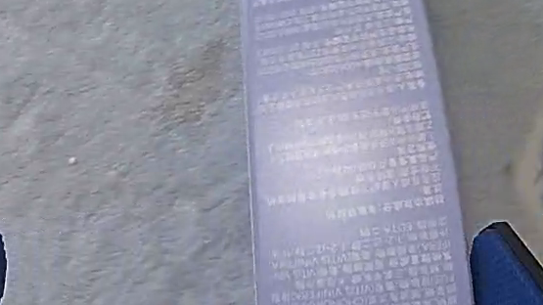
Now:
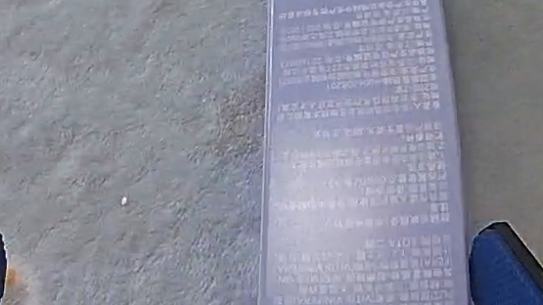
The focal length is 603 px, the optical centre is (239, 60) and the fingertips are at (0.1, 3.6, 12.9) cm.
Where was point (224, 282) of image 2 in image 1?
[157, 246]
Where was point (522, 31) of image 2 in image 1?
[479, 16]
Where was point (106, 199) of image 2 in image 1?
[56, 158]
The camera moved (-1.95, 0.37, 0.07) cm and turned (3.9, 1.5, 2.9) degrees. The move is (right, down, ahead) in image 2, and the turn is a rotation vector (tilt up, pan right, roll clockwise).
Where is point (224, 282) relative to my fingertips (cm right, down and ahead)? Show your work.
Match in image 1: (157, 246)
Lens distortion: small
Without the rotation = (157, 246) rotated by (-3.9, -1.5, -2.9) degrees = (150, 297)
Disparity in x = 150 - 224 = -74 px
Pixels from centre = 150 - 239 = -89 px
Depth = (focal length * move right - pixels from centre * move ahead) / disparity = (603 * (-1.95) - (-89) * 0.07) / (-74) = (-1175.85 - (-6.23)) / (-74) = -1169.62 / (-74) = 15.8 cm
Right of the camera ~ -0.4 cm
Down from the camera ~ 6.1 cm
Offset = (right, down, depth) - fingertips = (-0.4, 6.1, 15.8) - (0.1, 3.6, 12.9) = (-0.5, 2.5, 2.9) cm
If I closed now, would that point be between the fingertips? no
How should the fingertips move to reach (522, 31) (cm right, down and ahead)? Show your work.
Match in image 1: (479, 16)
Lens distortion: too large to triangulate
Depth by eye ~ 16.4 cm
Right of the camera ~ 8.4 cm
Down from the camera ~ -0.9 cm
Offset = (right, down, depth) - fingertips = (8.4, -0.9, 16.4) - (0.1, 3.6, 12.9) = (8.3, -4.5, 3.5) cm
If I closed now, would that point be between the fingertips? no
